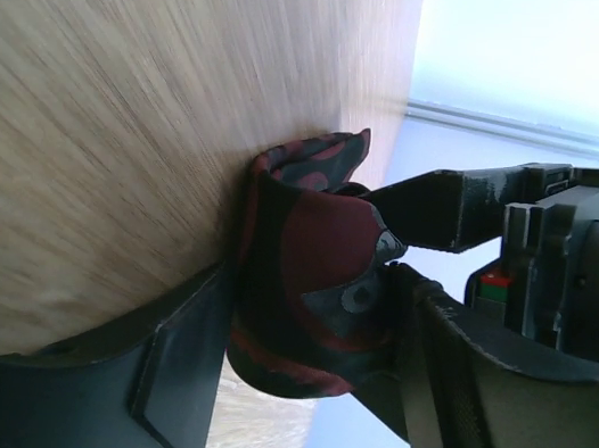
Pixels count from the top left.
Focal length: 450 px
**Question:** What's the distance from my viewpoint to point (54,163)? Answer in mm. Tell me briefly.
**Answer:** The scene depth at point (54,163) is 72 mm.

**Question:** Please tell me the depth of point (277,122) as seen from the camera. Answer in mm. Tell me briefly.
**Answer:** Measured from the camera, point (277,122) is 167 mm away.

**Question:** Distance from camera: which is greater, point (517,158) or point (132,5)? Use a full sentence.
**Answer:** Out of point (517,158) and point (132,5), the one further from the camera is point (517,158).

**Question:** Based on this photo, what's the distance between point (244,13) and point (277,122)? Answer in mm. Use a full sentence.
**Answer:** The segment joining point (244,13) and point (277,122) has a length of 51 mm.

